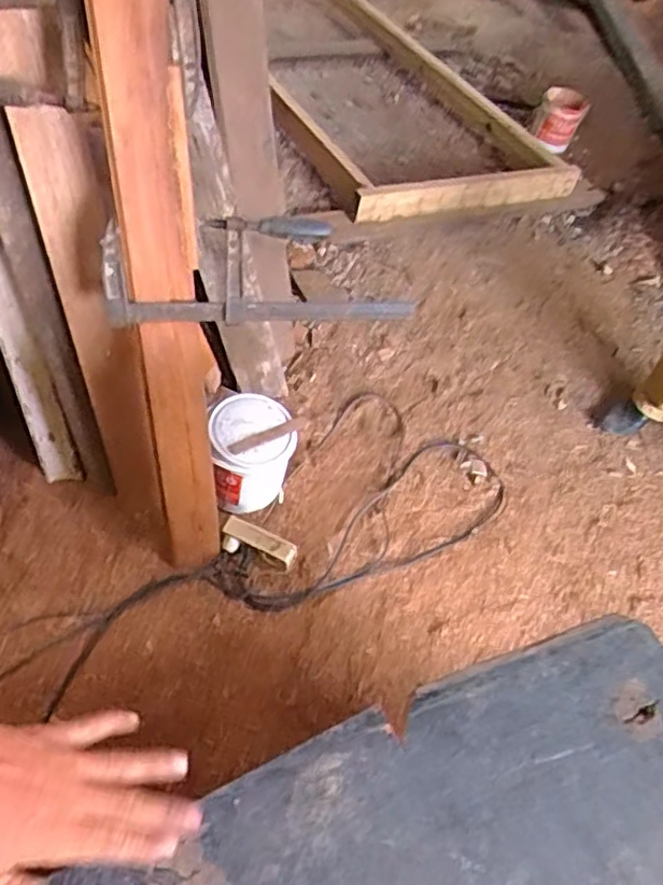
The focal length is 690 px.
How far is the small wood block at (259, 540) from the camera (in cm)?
139.1
